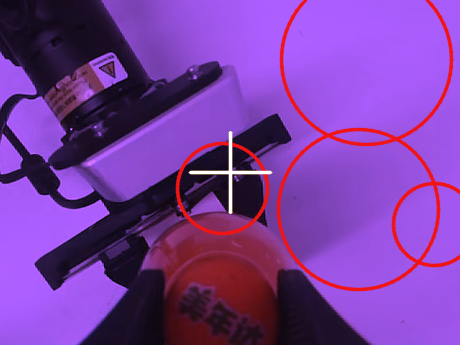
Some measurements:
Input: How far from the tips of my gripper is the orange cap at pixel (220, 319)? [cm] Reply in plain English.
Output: From the fingertips, the distance to the orange cap at pixel (220, 319) comes to 1.2 cm.
